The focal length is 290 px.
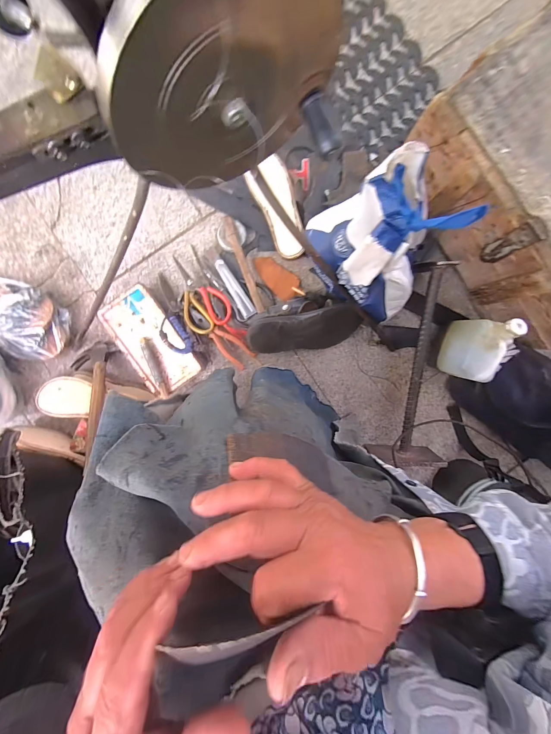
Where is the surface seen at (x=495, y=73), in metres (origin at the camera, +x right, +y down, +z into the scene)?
(0.308, -0.412, 0.403)

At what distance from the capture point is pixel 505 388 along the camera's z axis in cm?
58.5

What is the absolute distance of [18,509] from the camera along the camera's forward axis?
0.433 metres

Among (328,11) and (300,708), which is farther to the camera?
(300,708)

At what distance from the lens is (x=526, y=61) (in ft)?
1.323

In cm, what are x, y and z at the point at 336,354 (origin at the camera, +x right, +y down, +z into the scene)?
(14.0, -2.9, 65.7)

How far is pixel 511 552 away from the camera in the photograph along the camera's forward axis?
19.9cm

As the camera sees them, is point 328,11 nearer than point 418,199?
Yes

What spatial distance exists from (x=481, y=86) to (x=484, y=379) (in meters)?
0.442

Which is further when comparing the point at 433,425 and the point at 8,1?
the point at 433,425

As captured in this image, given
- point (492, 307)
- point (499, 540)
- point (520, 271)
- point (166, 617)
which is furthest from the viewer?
point (492, 307)

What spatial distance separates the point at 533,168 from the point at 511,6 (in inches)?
18.78

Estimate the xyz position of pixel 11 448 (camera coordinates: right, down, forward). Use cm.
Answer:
(-41.1, 12.7, 44.9)

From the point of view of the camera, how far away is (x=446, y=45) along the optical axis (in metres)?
0.604

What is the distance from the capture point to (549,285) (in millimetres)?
453

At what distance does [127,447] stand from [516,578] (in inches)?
11.77

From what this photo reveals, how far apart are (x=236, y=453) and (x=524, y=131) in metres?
0.593

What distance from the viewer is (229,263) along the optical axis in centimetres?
62.9

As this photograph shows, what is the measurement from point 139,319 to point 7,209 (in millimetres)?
381

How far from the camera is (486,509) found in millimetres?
227

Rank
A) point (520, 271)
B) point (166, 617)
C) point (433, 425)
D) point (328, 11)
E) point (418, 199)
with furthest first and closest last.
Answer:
1. point (433, 425)
2. point (520, 271)
3. point (418, 199)
4. point (328, 11)
5. point (166, 617)

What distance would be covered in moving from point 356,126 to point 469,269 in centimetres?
39.1

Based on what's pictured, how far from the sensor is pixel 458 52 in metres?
0.601
